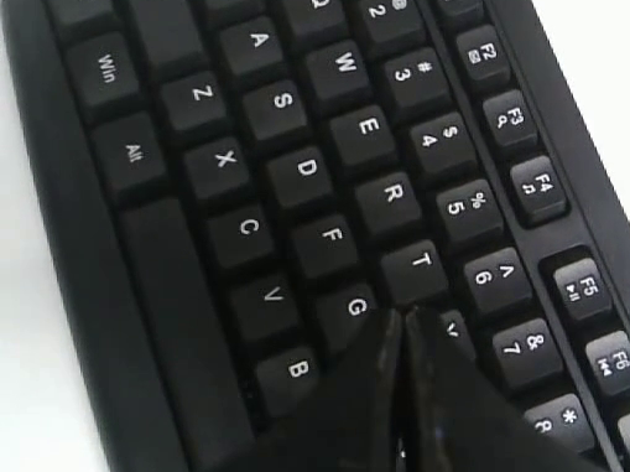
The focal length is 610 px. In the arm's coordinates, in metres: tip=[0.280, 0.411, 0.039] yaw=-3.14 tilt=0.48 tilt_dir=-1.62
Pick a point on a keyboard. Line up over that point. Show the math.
Keyboard: at (286, 179)
Going straight down, the gripper lands at: (395, 366)
Offset right in the image ≈ -0.028 m
Offset up in the image ≈ 0.046 m
Image right, in the arm's axes = (cos(yaw), sin(yaw)) = (cos(-3.14), sin(-3.14)) = (-1.000, -0.002)
Image up, in the arm's axes = (-sin(yaw), cos(yaw)) = (0.002, -1.000)
Move = offset right * image right + offset up * image up = -0.028 * (-1.000, -0.002) + 0.046 * (0.002, -1.000) = (0.028, -0.046) m
Target = tip + move = (0.280, 0.411) + (0.028, -0.046) = (0.308, 0.365) m
Distance to move = sqrt(0.028^2 + (-0.046)^2) = 0.054 m
Lined up to begin with (within 0.02 m)? 0.054 >= 0.02, so no
